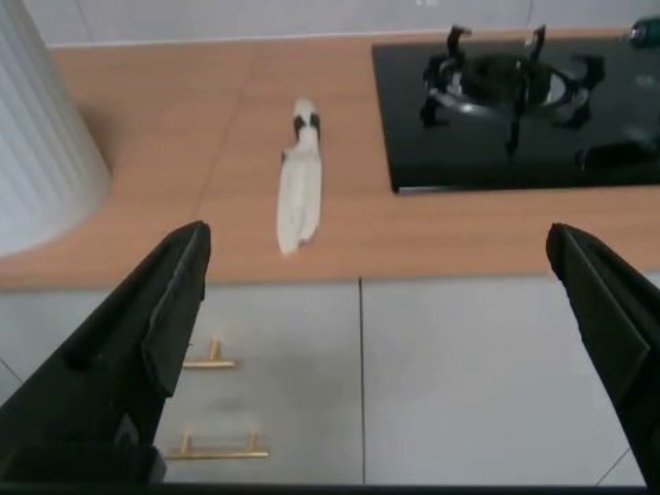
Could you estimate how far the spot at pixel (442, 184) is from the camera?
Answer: 44.5 centimetres
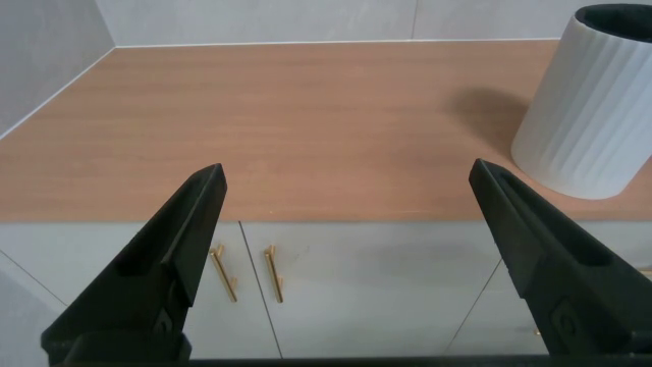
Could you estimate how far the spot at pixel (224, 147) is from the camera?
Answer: 53.0 centimetres
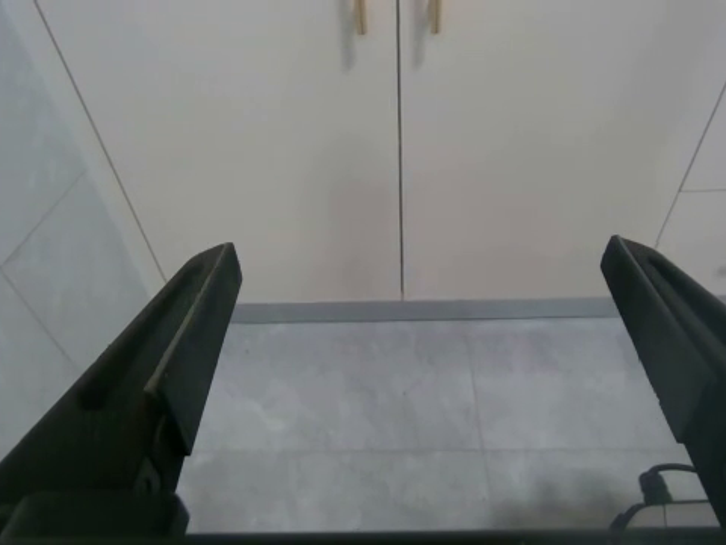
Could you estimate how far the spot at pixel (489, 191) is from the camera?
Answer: 72.0 centimetres
